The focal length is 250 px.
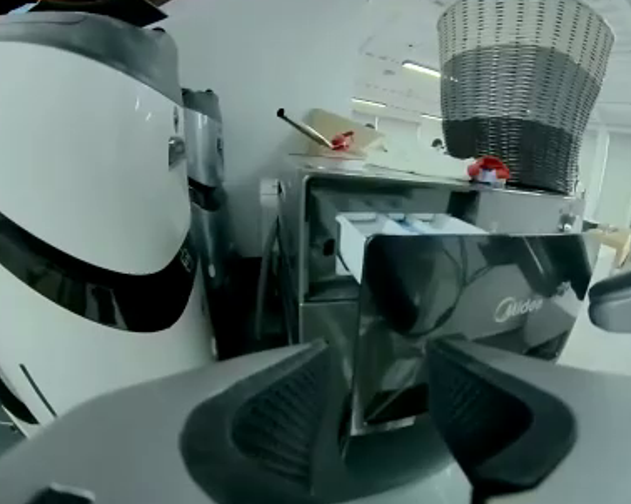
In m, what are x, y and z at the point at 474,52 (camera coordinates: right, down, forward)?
(0.309, -0.408, 0.342)

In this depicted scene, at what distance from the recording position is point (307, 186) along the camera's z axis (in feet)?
0.753

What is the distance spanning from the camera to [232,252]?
1.550 meters

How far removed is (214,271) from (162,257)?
29.21 inches

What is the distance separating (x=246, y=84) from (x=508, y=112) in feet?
4.841

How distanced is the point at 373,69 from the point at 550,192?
4.384 meters

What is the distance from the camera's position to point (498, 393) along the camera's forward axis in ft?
0.192

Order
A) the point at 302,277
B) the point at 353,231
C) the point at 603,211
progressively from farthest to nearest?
the point at 603,211
the point at 302,277
the point at 353,231

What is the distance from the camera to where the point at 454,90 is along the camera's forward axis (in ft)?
1.413

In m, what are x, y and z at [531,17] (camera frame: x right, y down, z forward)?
(0.378, -0.432, 0.225)

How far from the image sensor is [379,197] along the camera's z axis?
0.849 ft

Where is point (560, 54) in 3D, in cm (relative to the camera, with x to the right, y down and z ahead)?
(44.1, -36.5, 23.3)

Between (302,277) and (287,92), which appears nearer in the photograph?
(302,277)

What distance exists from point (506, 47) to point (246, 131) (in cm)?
146.4

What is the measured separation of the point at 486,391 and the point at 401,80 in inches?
192.75

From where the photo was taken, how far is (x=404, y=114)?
4.322 metres

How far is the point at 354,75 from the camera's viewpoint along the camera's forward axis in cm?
147.6

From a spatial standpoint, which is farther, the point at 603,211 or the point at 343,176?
the point at 603,211

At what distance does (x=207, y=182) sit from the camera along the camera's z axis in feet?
3.409

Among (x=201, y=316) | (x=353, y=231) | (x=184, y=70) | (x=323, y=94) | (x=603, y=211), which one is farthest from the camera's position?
(x=603, y=211)

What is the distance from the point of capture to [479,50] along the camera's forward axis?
1.089 ft

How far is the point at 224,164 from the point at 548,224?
5.356 feet

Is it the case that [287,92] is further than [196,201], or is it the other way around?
[287,92]
